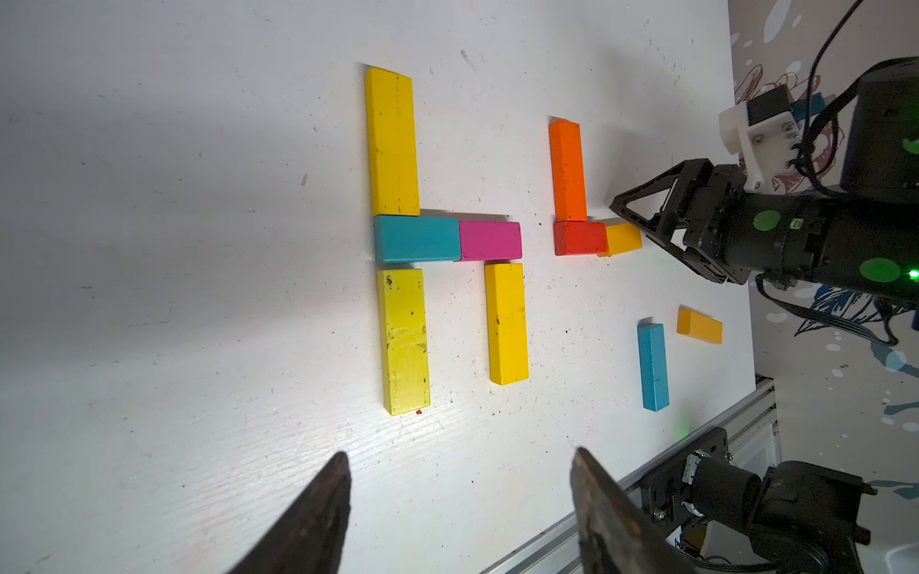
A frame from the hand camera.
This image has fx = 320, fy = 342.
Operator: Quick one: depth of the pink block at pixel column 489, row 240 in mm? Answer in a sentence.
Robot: The camera is 249 mm from the pink block at pixel column 489, row 240.
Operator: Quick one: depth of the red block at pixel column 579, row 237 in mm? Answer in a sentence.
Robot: The camera is 302 mm from the red block at pixel column 579, row 237.
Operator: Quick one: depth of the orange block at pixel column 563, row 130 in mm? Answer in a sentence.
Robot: The camera is 299 mm from the orange block at pixel column 563, row 130.
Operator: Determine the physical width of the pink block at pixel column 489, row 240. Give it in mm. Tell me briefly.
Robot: 28 mm
